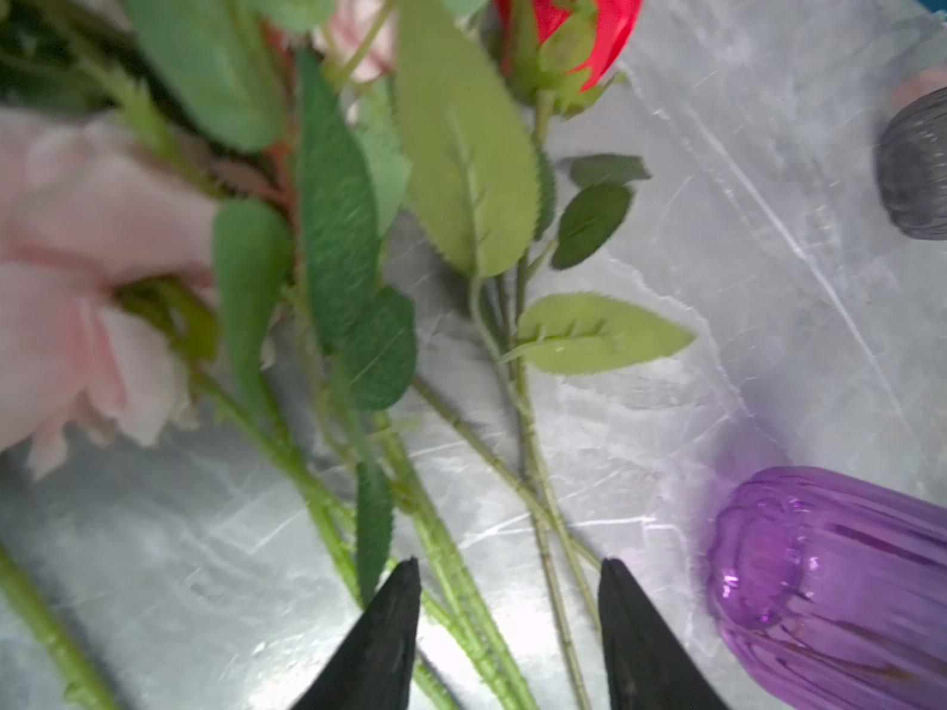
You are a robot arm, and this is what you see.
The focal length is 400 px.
- If a vertical line swept across the image from right to left, which would it hit last: the pink flower near x=82, y=219 or the vase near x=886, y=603?
- the pink flower
- Tapping the vase on its left side as the camera sees it: will that move the vase away from the pink flower near x=82, y=219?
- yes
- If the vase and the pink flower near x=82, y=219 swapped places, would the vase end up closer to the camera than it is now?
- yes
- A robot must reject the incorrect claim about distance to the camera. Which does it reject: the vase is nearer or the pink flower near x=82, y=219 is nearer?
- the vase is nearer
